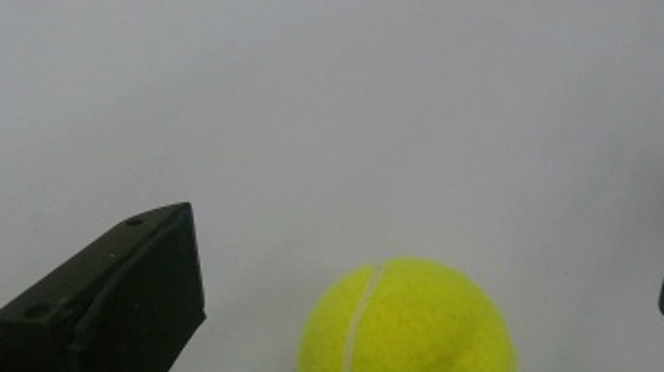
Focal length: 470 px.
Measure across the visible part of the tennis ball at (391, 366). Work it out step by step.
True size ≈ 6.0 cm
Edge pixels: (299, 366), (514, 366)
Size in pixels = 514 - 299 = 215 px
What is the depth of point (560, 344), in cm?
20.0
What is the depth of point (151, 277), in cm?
7.7
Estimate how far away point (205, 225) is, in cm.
19.2
